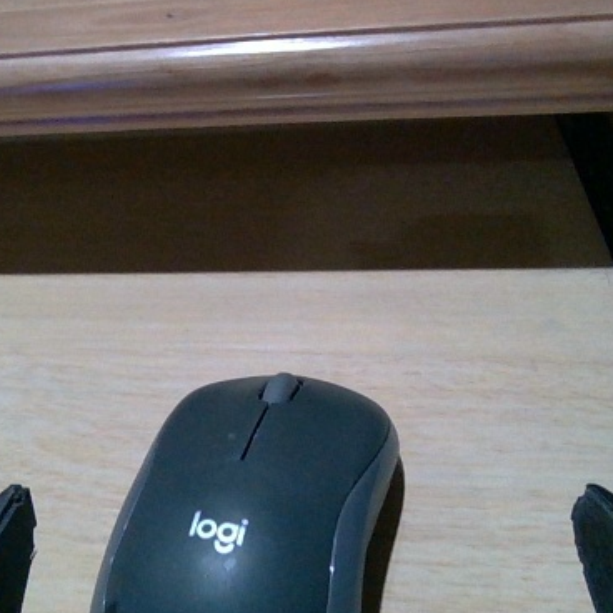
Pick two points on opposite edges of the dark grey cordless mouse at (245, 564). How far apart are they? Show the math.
Physical size: about 5.3 cm
Edges: (111, 534), (363, 591)
Apparent size = sqrt((363 - 111)^2 + (591 - 534)^2) = 258 px
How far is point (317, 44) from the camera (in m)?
0.194
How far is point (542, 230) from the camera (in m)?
0.237
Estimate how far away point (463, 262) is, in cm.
23.0
